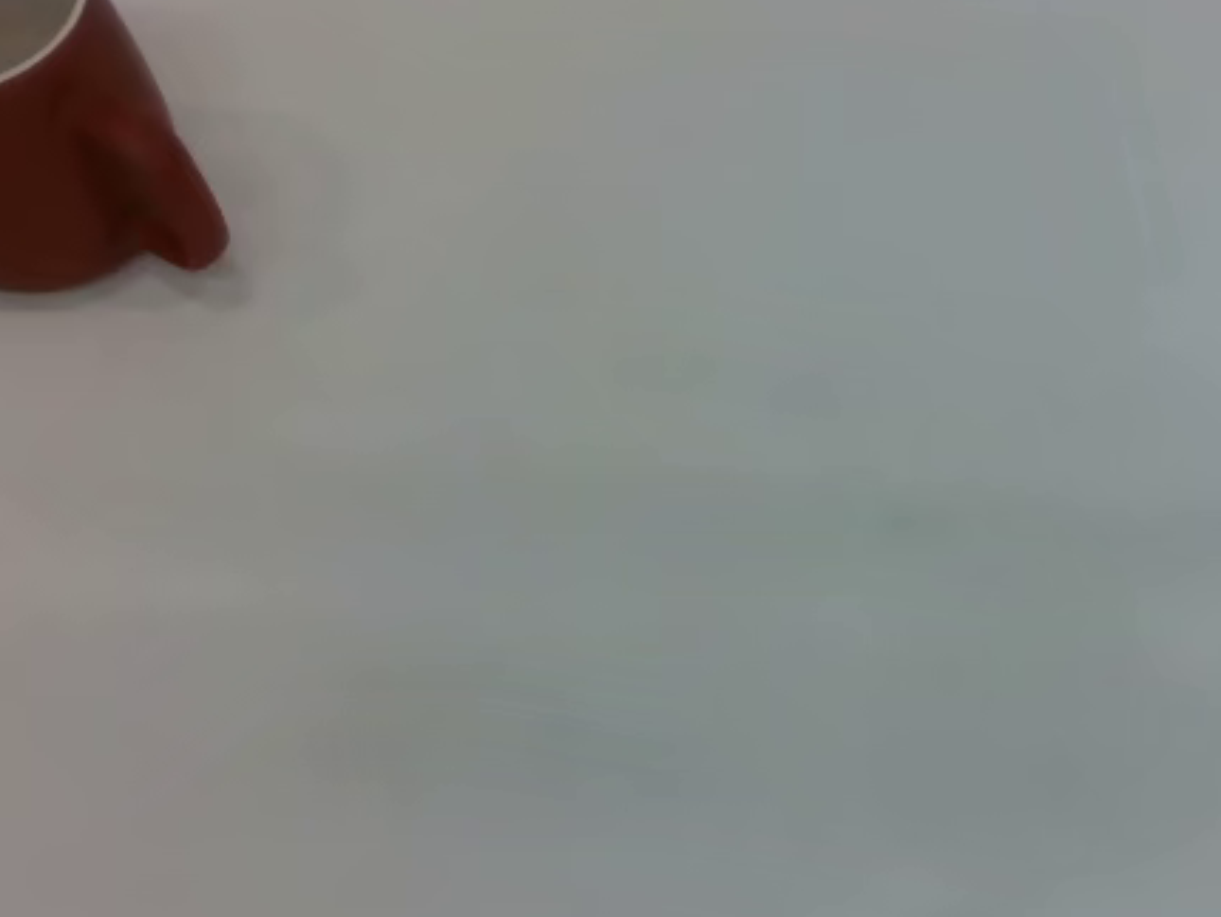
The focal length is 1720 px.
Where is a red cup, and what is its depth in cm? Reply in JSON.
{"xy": [63, 166], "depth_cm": 52.8}
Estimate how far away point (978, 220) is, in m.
0.606
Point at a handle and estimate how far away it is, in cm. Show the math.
Position in the image: (183, 222)
Endpoints: (122, 111), (203, 264)
Apparent size = √((203 − 122)² + (264 − 111)²) = 173 px
True size ≈ 5.5 cm
Depth = focal length × true size / apparent size = 1720 × 5.5 / 173 = 54.7 cm
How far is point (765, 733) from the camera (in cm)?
50.6
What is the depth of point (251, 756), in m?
0.496
